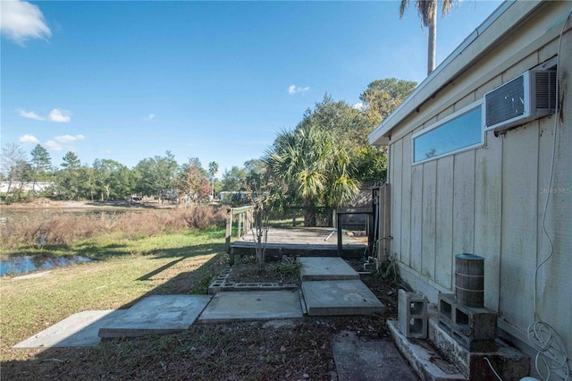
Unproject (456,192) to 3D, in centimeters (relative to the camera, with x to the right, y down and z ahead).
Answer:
(156, 2, 239)

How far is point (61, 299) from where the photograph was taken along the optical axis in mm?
4121

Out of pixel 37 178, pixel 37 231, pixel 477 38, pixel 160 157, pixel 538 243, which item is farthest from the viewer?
pixel 160 157

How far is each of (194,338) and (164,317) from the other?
0.67 m

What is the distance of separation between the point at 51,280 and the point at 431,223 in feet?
24.1

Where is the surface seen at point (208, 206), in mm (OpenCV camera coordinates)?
(-4958, 1003, 16750)

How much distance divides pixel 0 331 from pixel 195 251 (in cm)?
485

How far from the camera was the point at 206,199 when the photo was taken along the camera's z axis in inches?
1067

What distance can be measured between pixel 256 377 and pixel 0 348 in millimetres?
2854

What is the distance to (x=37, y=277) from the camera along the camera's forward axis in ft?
20.1

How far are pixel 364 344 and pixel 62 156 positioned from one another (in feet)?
225

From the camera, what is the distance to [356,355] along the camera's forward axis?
6.44ft

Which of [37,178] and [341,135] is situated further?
[37,178]

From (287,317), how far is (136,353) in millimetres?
1344

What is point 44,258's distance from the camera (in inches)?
341

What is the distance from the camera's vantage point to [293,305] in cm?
294

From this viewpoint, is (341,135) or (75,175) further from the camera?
(75,175)

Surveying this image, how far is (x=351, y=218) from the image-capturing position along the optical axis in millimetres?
8805

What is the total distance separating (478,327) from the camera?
151cm

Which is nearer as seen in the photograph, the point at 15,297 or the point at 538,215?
the point at 538,215

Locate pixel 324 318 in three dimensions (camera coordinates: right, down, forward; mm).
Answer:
(383, 1264, 2574)

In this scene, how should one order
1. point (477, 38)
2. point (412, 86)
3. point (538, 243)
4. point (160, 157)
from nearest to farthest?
point (538, 243)
point (477, 38)
point (412, 86)
point (160, 157)

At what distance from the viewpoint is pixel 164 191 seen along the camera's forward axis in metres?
44.8
